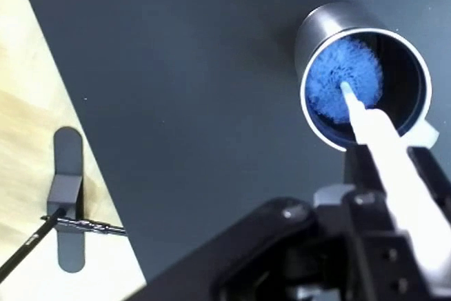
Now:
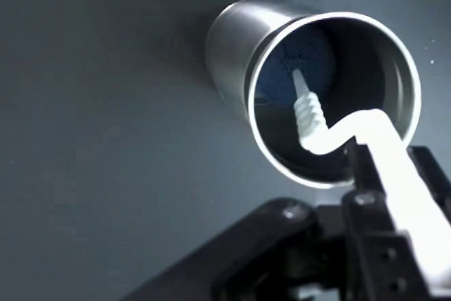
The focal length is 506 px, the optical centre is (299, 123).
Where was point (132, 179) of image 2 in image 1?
[251, 131]
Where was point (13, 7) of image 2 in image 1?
[156, 6]
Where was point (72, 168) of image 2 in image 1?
[207, 124]
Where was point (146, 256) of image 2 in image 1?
[268, 193]
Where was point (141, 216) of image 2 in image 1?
[261, 160]
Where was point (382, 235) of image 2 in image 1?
on the gripper
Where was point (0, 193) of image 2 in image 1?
[160, 146]
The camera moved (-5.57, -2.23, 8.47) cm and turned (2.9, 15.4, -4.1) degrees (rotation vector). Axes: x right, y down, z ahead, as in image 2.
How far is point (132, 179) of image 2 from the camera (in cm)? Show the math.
In image 1: (251, 131)
Lens distortion: small
Corrected for the turn = (251, 131) rotated by (-2.9, -15.4, 4.1) degrees = (105, 149)
Parallax in y = 149 − 179 = -30 px
Pixels from centre = 149 − 123 = 26 px
Depth = (focal length × move down − pixels from centre × move ahead) ÷ parallax = (506 × (-2.23) − 26 × 8.47) ÷ (-30) = (-1128.38 − 220.22) ÷ (-30) = -1348.6 ÷ (-30) = 45.0 cm
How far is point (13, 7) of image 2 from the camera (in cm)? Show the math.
In image 1: (156, 6)
Lens distortion: small
Corrected for the turn = (156, 6) rotated by (-2.9, -15.4, 4.1) degrees = (5, 4)
Parallax in x = 5 − 13 = -8 px, too small to triangulate
Depth by eye ≈ 40.2 cm
